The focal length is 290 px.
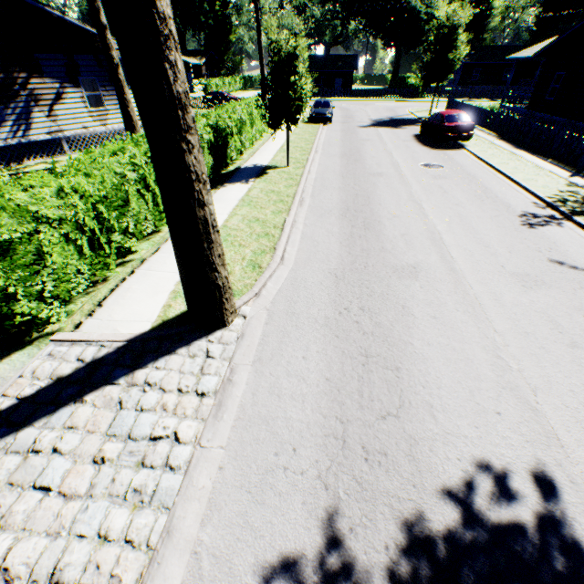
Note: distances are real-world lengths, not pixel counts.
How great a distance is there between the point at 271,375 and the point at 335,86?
63.8 meters

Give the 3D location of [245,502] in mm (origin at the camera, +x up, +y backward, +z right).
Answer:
(-2362, -3279, -528)

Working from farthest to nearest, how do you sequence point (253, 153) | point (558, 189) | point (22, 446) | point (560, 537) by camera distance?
point (253, 153)
point (558, 189)
point (22, 446)
point (560, 537)

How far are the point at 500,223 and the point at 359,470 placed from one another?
29.9 feet

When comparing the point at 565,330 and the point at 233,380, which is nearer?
the point at 233,380

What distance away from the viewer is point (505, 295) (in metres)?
6.26

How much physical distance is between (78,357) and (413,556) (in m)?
5.47

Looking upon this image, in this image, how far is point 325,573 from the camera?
282 cm

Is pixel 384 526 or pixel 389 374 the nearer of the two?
pixel 384 526

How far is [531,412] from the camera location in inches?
163

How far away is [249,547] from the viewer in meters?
2.97

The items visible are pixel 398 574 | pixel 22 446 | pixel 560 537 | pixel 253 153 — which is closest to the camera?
pixel 398 574

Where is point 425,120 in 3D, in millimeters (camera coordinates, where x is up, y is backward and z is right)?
(11682, -19938, 9128)

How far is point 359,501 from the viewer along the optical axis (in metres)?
3.29

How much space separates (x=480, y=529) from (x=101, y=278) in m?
7.58

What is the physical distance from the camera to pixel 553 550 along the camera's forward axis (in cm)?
295

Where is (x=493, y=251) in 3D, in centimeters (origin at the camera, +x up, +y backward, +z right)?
(108, -775, 534)

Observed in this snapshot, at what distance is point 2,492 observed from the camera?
3.35 m

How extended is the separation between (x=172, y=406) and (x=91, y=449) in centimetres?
102

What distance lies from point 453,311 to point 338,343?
8.39ft

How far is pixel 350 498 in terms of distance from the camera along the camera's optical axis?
3309 millimetres

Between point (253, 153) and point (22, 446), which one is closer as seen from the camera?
point (22, 446)

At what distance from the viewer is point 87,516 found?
125 inches
